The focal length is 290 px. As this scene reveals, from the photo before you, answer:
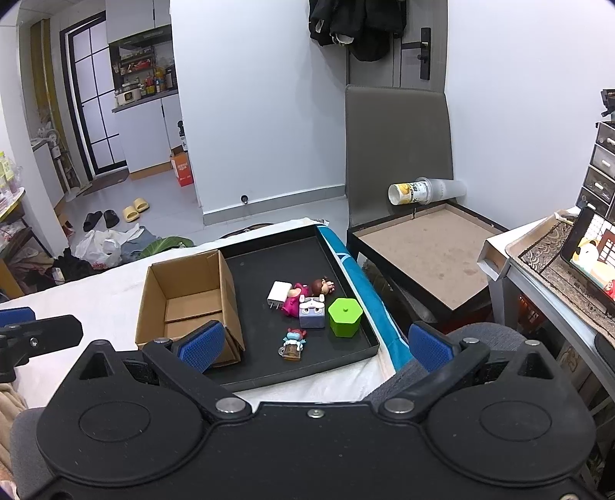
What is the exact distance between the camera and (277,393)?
404 millimetres

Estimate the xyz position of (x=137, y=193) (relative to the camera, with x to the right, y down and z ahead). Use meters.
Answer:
(-1.563, -0.533, 2.111)

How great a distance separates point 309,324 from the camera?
491 mm

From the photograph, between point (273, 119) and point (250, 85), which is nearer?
point (250, 85)

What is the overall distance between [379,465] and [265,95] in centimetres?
160.4

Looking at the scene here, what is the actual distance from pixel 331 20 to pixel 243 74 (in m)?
0.55

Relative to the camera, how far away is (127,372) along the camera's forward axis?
0.06 meters

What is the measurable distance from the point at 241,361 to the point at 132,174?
272.7cm

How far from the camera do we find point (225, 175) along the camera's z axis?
1.56 m

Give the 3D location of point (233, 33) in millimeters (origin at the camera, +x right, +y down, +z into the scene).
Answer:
(-414, -1105, 1075)

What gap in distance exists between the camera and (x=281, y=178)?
1.68m

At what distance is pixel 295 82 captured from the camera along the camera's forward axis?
4.418ft

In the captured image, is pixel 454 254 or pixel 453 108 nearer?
pixel 454 254

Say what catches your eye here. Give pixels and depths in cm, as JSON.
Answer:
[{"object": "black rectangular tray", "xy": [269, 261], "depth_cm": 64.4}]

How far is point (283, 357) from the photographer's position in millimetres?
452

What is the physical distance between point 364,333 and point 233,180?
136.9 centimetres

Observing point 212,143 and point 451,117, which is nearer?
point 451,117

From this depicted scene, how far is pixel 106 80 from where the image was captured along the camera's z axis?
6.589 ft
